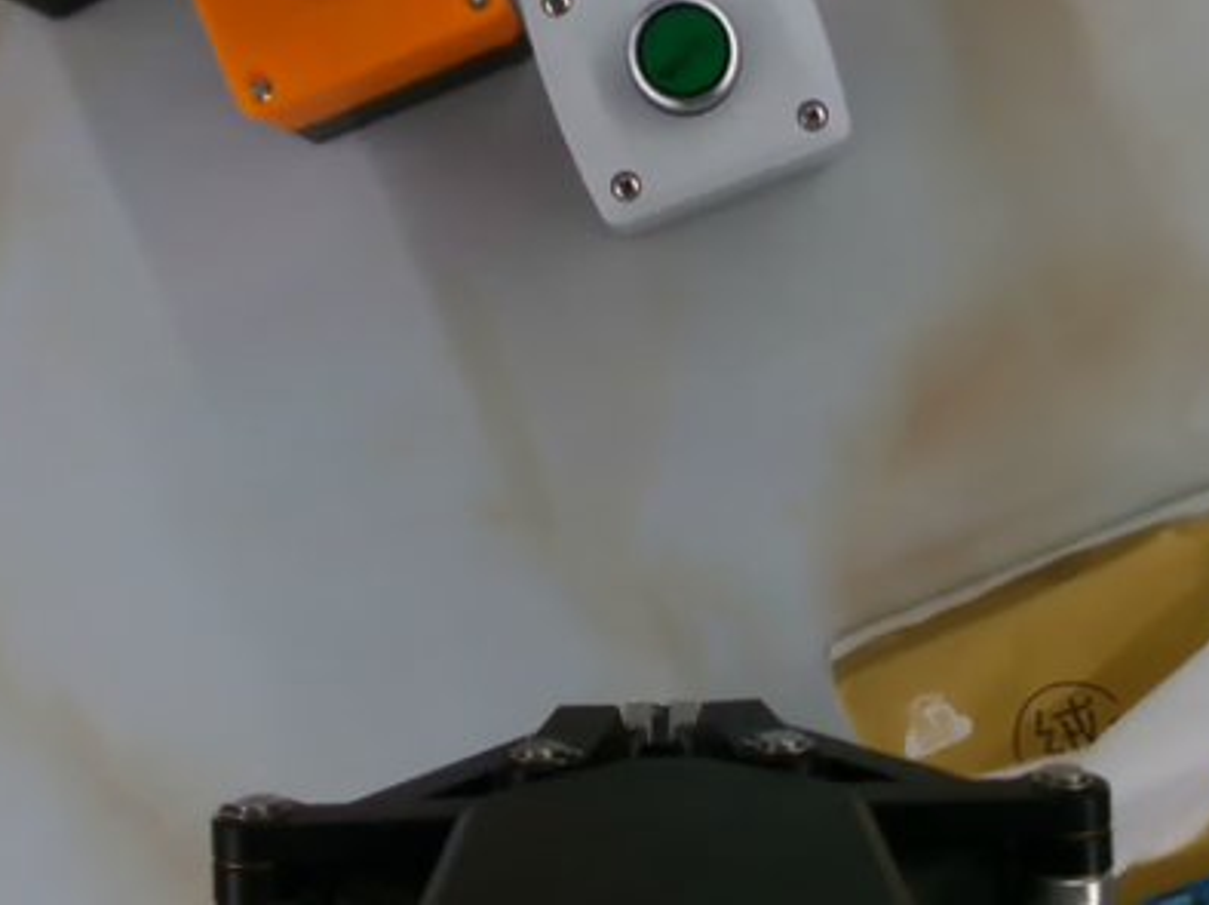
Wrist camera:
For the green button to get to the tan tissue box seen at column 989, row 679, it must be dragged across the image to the right.
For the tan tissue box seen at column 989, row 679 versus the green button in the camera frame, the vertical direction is down.
